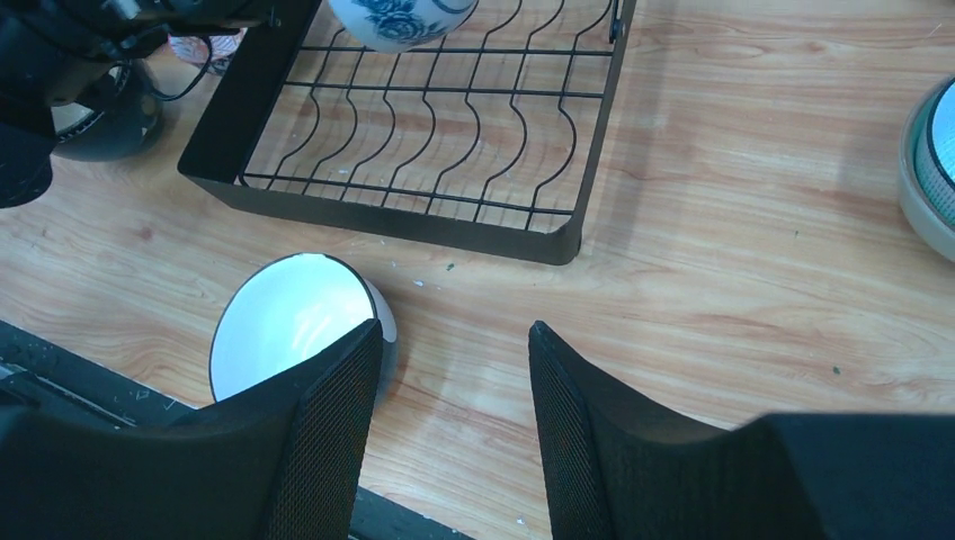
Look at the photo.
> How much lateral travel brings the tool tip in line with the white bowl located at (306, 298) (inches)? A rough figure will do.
Left by 4 inches
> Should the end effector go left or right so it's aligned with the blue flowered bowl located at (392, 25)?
Left
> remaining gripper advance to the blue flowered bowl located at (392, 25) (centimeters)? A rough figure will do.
16 centimeters
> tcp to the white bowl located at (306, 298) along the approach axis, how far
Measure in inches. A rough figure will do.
4 inches
